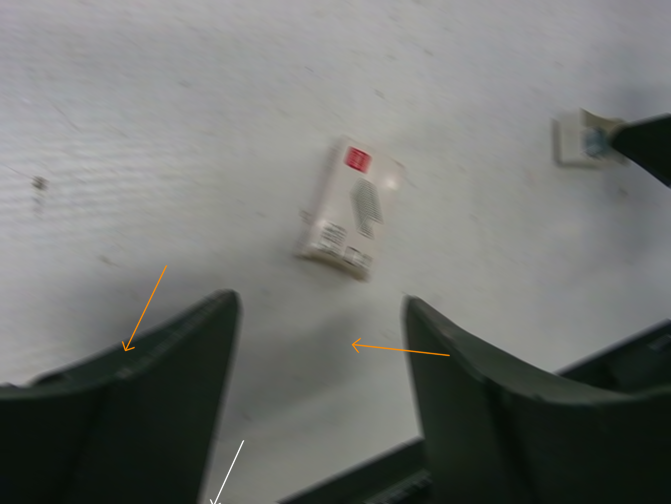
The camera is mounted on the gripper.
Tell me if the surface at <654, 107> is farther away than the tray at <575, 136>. Yes.
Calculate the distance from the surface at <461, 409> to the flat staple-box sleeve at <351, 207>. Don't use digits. Ten centimetres.
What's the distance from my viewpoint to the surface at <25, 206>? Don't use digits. Thirteen centimetres.
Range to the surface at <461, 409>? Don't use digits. Eight centimetres.
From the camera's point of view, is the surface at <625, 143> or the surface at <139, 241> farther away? The surface at <625, 143>.
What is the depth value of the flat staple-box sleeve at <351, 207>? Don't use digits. Seventeen centimetres.
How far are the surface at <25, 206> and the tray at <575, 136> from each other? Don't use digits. Twenty-eight centimetres.
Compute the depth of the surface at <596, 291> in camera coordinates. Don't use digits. Twenty-eight centimetres.
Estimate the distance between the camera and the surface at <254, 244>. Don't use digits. Seventeen centimetres.
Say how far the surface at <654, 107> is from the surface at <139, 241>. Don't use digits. Thirty-seven centimetres.
